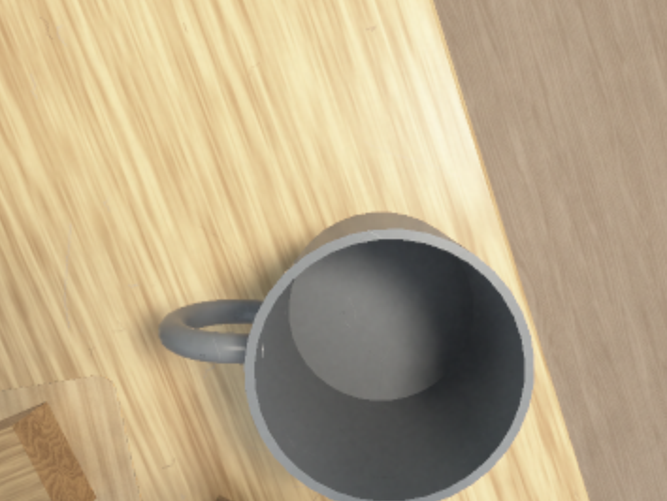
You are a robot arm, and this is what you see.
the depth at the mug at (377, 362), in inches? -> I'd say 11.8 in.
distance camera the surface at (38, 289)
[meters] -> Around 0.308 m.
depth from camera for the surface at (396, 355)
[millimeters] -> It's 300 mm away.
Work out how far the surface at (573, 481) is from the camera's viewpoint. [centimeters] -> 30.7 cm from the camera.
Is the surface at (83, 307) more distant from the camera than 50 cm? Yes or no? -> No
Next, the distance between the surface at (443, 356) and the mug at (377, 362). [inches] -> About 1.2 in apart.
